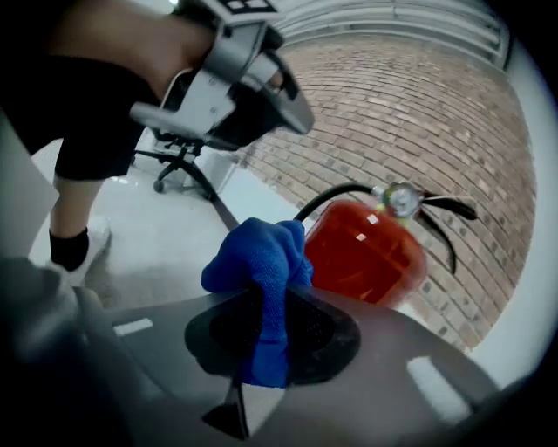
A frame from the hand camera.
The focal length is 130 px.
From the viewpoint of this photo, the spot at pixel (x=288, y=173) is 25 in away.
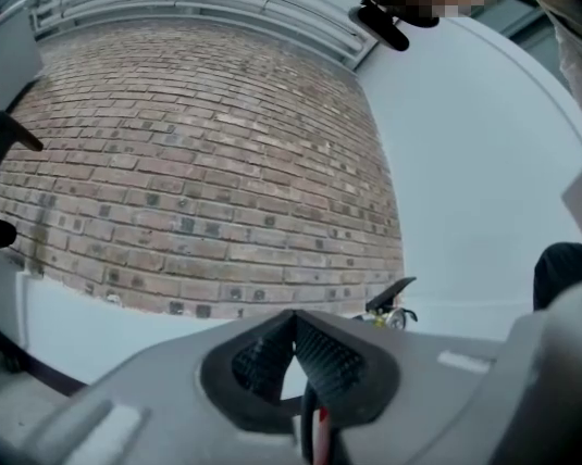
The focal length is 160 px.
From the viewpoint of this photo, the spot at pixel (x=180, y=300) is 15 in away.
